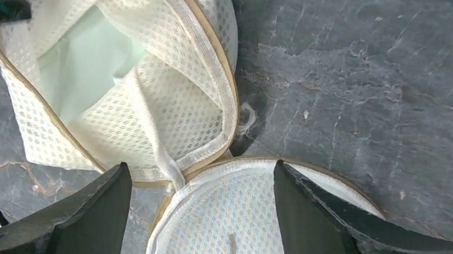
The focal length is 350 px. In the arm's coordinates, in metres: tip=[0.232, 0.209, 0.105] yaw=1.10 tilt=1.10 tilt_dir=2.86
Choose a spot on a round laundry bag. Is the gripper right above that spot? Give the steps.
Round laundry bag: at (117, 61)
Going straight down, the gripper lands at: (251, 179)
Error right in the picture ~ -0.075 m
Error up in the picture ~ 0.074 m
Picture right, in the arm's axes = (cos(yaw), sin(yaw)) = (cos(1.10), sin(1.10)) = (0.454, 0.891)
Picture up, in the arm's axes = (-sin(yaw), cos(yaw)) = (-0.891, 0.454)
Move = error right * picture right + error up * picture up = -0.075 * (0.454, 0.891) + 0.074 * (-0.891, 0.454) = (-0.100, -0.033) m
New position = tip + move = (0.232, 0.209) + (-0.100, -0.033) = (0.132, 0.176) m
Length of the move = sqrt((-0.100)**2 + (-0.033)**2) = 0.105 m
Lined up (within 0.02 m)? 0.105 >= 0.02, so no
